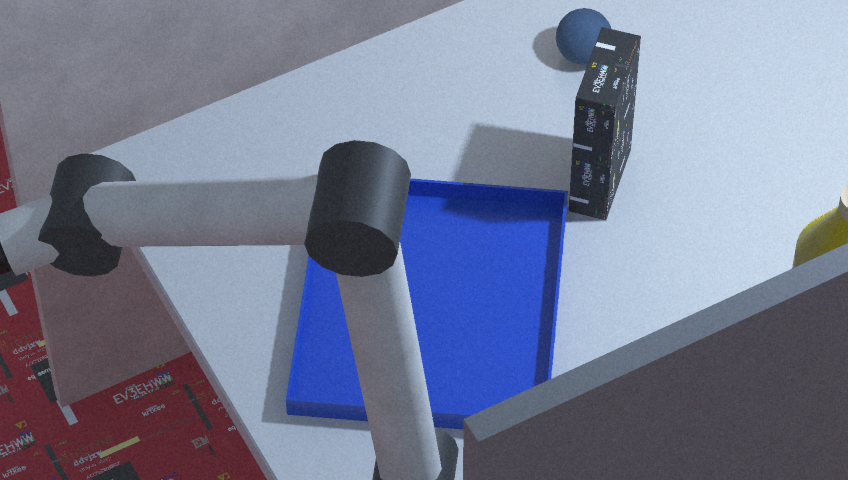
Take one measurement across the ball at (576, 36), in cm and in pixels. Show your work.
True size ≈ 5.3 cm
Endpoints: (565, 56), (594, 10)
Size in the image = √((594 - 565)² + (56 - 10)²) = 54 px
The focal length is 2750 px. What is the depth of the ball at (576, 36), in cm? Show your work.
Depth = focal length × true size / size in the image = 2750 × 5.3 / 54 = 269.9 cm
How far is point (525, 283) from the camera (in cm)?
259.5
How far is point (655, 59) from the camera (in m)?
2.763
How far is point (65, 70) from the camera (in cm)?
296.1
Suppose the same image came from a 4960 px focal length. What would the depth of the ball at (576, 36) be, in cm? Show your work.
Depth = focal length × true size / size in the image = 4960 × 5.3 / 54 = 486.8 cm
